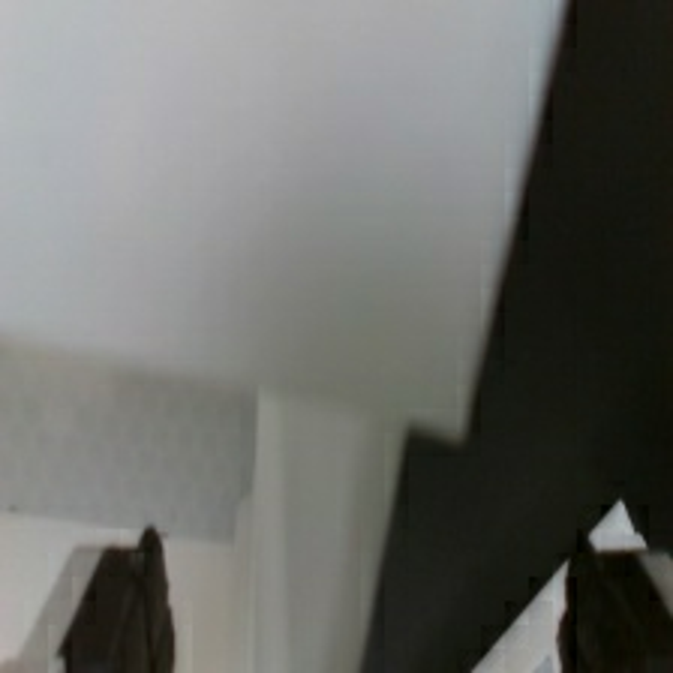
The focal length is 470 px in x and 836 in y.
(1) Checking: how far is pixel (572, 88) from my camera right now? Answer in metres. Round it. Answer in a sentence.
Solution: Relative to the camera, pixel (572, 88) sits at a depth of 0.13 metres.
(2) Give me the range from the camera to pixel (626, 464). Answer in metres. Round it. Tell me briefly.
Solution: Pixel (626, 464) has a depth from the camera of 0.17 metres.
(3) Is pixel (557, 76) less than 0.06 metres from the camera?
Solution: no
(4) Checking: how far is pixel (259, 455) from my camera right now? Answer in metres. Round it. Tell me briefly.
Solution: The depth of pixel (259, 455) is 0.14 metres.
